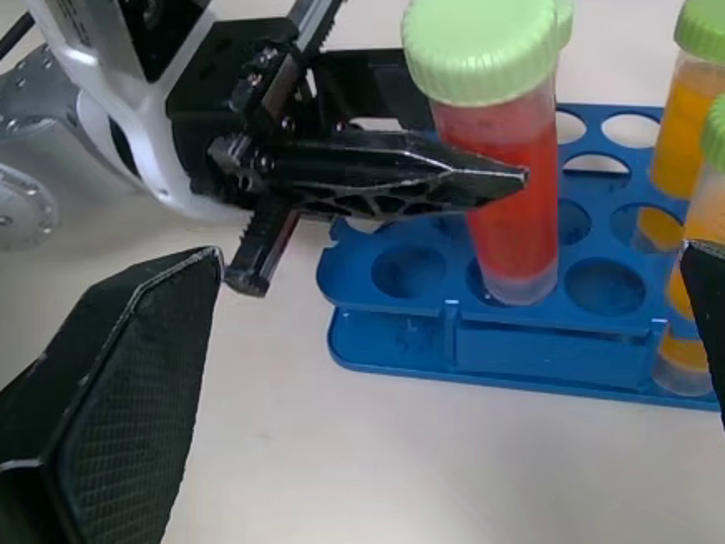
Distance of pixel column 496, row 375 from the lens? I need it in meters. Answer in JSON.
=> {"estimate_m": 0.244}
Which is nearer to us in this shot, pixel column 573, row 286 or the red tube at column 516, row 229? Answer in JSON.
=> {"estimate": "red tube at column 516, row 229"}
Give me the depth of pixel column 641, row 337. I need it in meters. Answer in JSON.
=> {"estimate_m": 0.215}
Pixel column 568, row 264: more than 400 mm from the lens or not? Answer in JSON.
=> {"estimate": false}
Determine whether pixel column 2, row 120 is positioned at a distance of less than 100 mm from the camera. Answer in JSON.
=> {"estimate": false}
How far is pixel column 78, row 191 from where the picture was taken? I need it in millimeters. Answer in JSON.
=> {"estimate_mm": 236}
